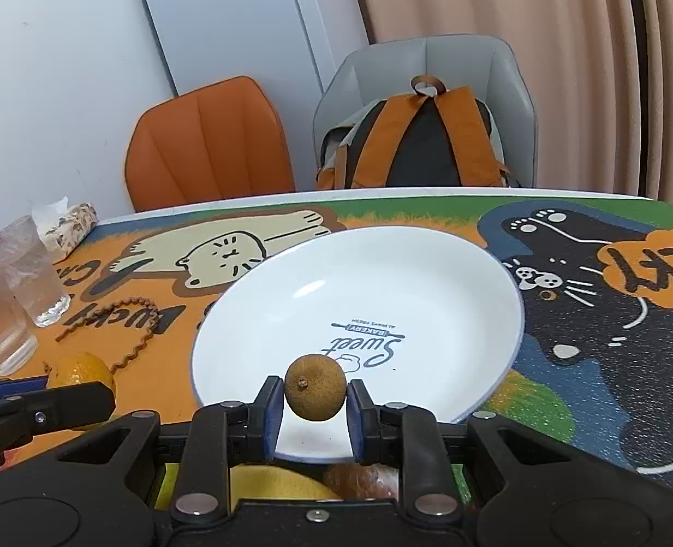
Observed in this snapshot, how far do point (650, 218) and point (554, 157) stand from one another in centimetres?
117.4

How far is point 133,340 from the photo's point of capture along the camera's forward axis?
344 mm

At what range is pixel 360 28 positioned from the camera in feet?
4.07

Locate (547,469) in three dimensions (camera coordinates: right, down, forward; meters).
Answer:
(0.039, 0.035, 0.061)

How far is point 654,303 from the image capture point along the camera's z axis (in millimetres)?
235

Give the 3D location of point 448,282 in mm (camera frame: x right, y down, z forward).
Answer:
(78, 6, 277)

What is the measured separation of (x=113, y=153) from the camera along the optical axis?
99.8cm

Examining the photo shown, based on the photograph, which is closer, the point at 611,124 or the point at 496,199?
the point at 496,199

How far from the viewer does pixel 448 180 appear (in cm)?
64.1

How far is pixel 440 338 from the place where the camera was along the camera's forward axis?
25.6cm

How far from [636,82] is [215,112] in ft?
4.57

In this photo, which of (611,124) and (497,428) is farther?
(611,124)

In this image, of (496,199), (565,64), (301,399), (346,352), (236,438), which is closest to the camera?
(236,438)

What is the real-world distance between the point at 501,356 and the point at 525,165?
1.863 ft

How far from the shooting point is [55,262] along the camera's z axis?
58.3 centimetres

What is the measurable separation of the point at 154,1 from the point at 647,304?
139.4 centimetres

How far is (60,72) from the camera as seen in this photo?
79.7cm

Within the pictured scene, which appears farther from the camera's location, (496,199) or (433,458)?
(496,199)

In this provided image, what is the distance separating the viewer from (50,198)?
32.40 inches

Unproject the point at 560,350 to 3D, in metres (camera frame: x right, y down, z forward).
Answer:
(0.145, 0.048, 0.230)

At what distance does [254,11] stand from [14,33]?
2.161 ft

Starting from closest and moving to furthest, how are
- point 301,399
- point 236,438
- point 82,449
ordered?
1. point 82,449
2. point 236,438
3. point 301,399

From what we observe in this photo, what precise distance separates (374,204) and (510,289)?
0.26 m
